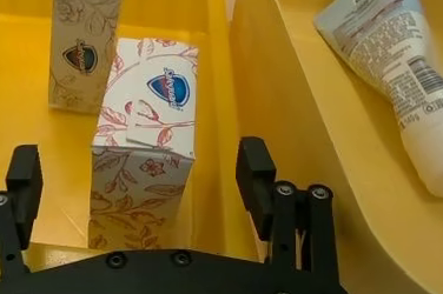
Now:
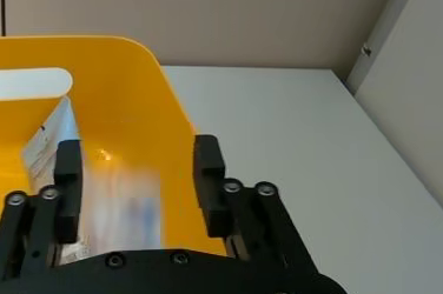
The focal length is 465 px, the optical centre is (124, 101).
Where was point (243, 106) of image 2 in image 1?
out of view
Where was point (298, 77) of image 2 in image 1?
out of view
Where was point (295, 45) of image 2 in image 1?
out of view
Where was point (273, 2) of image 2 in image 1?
out of view
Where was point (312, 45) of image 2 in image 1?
out of view
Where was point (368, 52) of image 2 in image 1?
out of view
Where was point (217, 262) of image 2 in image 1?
on the gripper
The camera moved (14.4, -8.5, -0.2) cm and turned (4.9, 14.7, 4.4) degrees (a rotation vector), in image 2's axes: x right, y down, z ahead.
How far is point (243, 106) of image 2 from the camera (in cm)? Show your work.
Same point in image 1: out of view, so can't triangulate
Depth by eye ≈ 48.7 cm
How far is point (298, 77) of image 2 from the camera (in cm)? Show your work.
Same point in image 1: out of view, so can't triangulate
Depth by eye ≈ 53.4 cm
